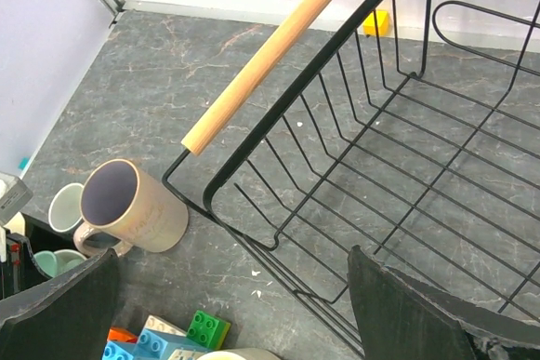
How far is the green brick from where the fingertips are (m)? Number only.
0.309

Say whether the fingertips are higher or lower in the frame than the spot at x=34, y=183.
lower

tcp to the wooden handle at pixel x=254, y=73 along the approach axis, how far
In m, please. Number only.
0.211

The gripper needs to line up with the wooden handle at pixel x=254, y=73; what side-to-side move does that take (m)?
right 0.015

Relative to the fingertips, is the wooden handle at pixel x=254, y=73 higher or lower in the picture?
higher

